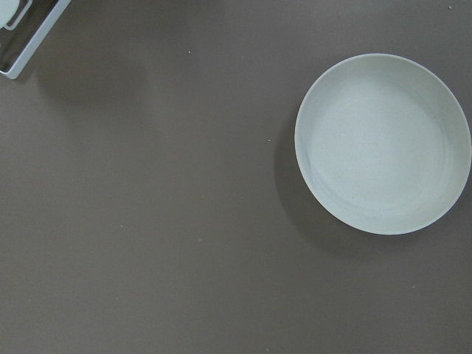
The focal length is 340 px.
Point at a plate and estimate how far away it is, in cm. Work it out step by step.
Location: (383, 144)
Edge pixels: (317, 79), (449, 210)
Size in the image = √((449 − 317)² + (210 − 79)²) = 186 px
Actual size ≈ 20.5 cm
Distance from the camera = focal length × actual size / size in the image = 340 × 20.5 / 186 = 37.5 cm
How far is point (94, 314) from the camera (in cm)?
34.3
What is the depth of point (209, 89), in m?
0.38
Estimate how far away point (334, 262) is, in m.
0.38
